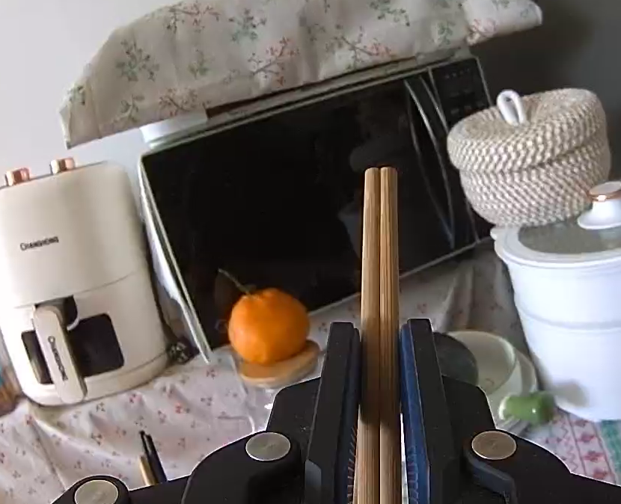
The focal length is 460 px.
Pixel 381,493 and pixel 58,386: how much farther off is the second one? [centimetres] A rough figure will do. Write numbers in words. Fifty centimetres
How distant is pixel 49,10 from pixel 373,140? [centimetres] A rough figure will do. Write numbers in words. Sixty-four centimetres
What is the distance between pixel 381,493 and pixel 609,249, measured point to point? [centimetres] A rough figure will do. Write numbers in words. Thirty-nine centimetres
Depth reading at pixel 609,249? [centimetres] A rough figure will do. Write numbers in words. Forty-two centimetres
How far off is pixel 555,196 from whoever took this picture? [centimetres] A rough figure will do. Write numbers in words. Forty-nine centimetres
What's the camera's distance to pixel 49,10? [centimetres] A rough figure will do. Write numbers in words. Eighty-three centimetres
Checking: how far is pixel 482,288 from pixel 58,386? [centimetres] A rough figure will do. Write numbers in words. Fifty-nine centimetres
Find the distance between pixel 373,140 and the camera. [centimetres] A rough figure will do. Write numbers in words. Sixty-eight centimetres
